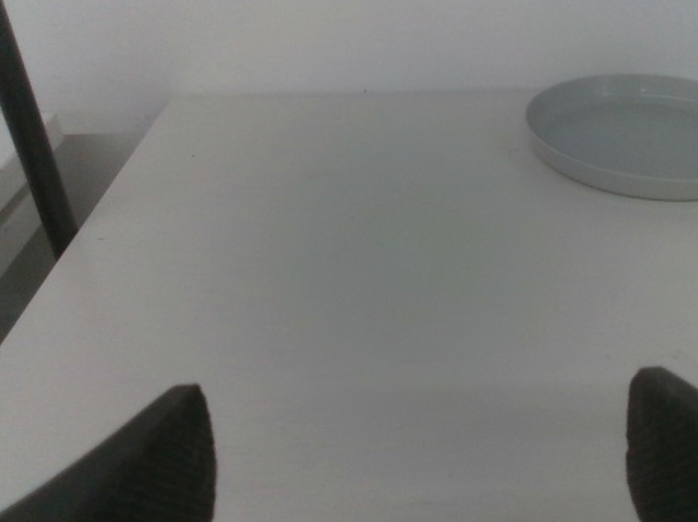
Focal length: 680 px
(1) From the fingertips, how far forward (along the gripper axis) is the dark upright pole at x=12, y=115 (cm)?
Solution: 29.8cm
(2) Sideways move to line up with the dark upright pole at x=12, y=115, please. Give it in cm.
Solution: left: 22.7cm
